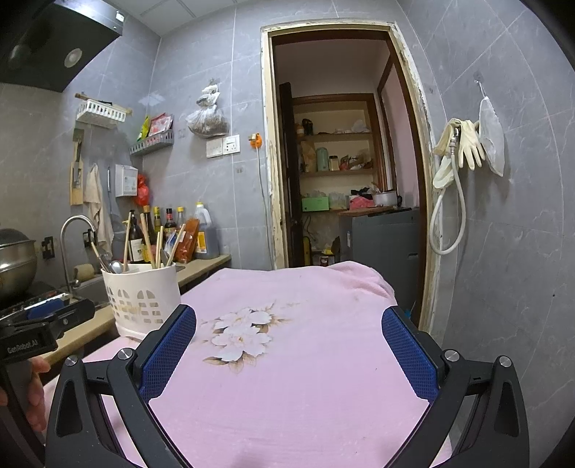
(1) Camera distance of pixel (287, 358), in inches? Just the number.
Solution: 10.6
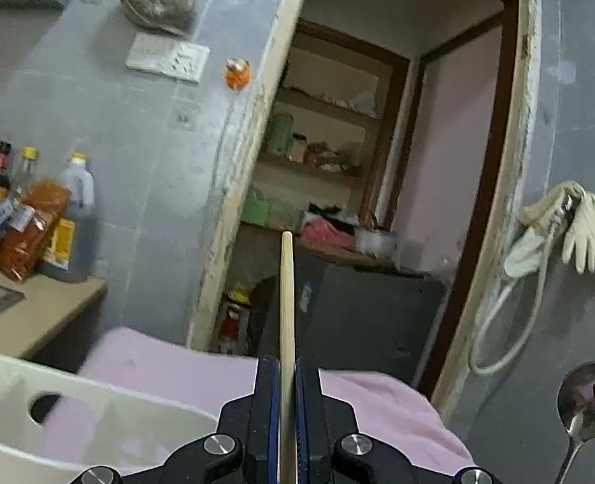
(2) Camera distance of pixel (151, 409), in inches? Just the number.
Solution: 7.3
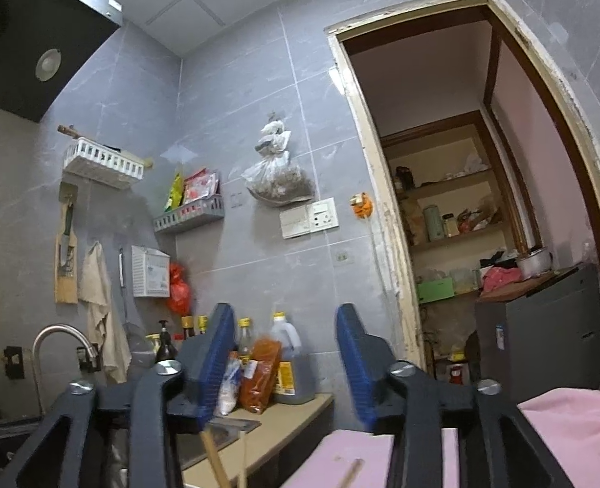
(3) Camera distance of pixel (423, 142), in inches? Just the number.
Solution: 80.4
